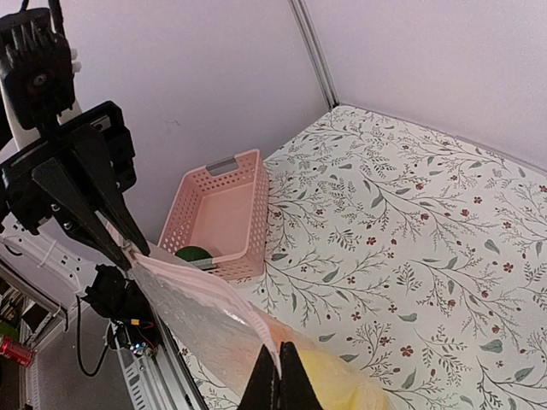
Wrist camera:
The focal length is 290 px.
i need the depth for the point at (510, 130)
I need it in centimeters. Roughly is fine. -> It's roughly 43 cm from the lens.
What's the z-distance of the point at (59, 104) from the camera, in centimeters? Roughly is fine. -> The point at (59, 104) sits about 12 cm away.
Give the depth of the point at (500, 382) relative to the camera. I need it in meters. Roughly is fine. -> Somewhere near 0.24 m.
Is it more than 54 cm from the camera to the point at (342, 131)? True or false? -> true
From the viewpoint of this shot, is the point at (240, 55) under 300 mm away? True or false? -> false
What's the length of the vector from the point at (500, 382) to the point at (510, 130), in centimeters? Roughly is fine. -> About 46 cm, straight-line.
